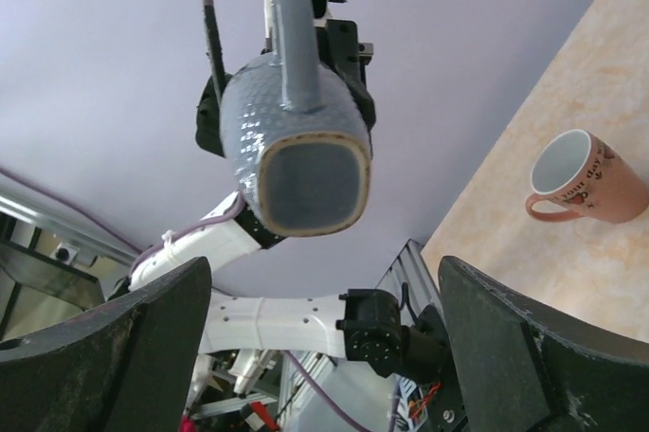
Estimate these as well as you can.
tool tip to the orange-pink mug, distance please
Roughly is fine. 0.30 m
